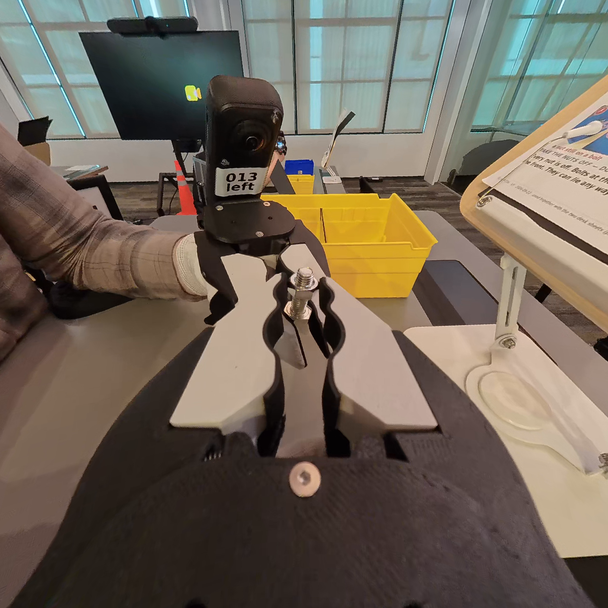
> From this vantage point, how far off is the sheet located at (x=543, y=197) (centimeters)? Just the number.
20.4
> Which of these is closer to the viewer: the yellow bin located at (x=362, y=250) or the nut located at (x=302, y=292)?
nut
> In this photo, does pixel (x=147, y=156) lie less than 200 cm from the point the shot was taken from? Write 1 for yes and 0 for no.
0
> Which of pixel (x=223, y=276) and pixel (x=56, y=329) is the camera farther from?
pixel (x=56, y=329)
> Is pixel (x=307, y=464) farther from the camera than pixel (x=537, y=67)? Write 1 for yes and 0 for no.
0
